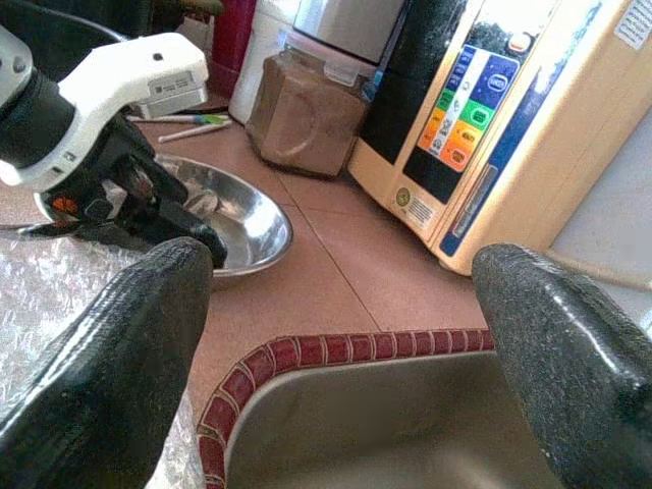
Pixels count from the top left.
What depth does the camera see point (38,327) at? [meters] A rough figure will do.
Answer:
0.14 m.
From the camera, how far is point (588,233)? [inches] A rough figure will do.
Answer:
17 in.
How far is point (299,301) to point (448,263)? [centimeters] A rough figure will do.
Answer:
16 cm.
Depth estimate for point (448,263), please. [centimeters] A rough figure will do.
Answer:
38 cm.
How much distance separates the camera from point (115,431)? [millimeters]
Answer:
58 mm.
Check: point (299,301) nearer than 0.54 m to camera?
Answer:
Yes.
